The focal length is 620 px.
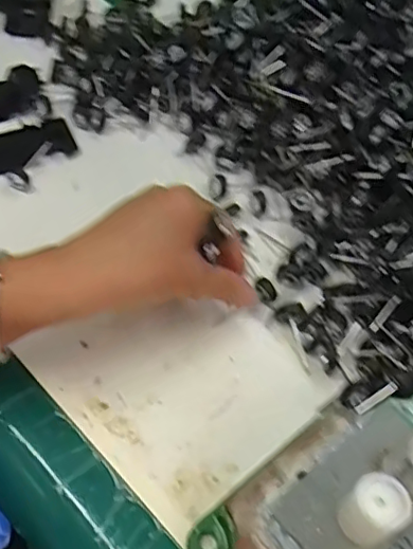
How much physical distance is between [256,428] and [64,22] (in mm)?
439

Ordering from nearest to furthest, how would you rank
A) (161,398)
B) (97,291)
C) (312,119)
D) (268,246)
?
1. (97,291)
2. (161,398)
3. (268,246)
4. (312,119)

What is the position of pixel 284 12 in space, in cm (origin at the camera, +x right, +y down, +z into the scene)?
(7.2, -24.7, 59.1)

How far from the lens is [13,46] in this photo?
22.63 inches

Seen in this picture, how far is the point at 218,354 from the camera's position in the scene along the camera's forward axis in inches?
15.97

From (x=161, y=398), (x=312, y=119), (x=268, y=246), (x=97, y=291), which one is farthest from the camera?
(x=312, y=119)

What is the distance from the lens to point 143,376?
392 mm

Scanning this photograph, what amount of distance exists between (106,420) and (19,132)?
0.882 feet

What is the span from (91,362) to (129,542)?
0.370ft

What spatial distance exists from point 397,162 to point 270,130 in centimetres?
10.4

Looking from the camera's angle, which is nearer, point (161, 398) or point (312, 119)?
point (161, 398)

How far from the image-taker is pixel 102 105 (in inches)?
20.66

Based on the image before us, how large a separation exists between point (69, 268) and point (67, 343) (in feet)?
0.252

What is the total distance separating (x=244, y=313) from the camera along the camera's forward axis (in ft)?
1.394

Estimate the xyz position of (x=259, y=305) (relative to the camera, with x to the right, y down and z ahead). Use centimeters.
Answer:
(3.6, 2.1, 42.9)

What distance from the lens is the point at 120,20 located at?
61.5cm

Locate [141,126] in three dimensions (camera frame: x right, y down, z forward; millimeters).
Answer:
(-57, -128, 530)

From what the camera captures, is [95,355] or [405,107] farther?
[405,107]

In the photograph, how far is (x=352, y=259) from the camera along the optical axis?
0.451m

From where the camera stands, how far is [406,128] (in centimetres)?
46.4

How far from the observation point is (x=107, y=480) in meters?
0.347

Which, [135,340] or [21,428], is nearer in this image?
[21,428]

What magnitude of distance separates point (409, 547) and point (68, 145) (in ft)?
1.237
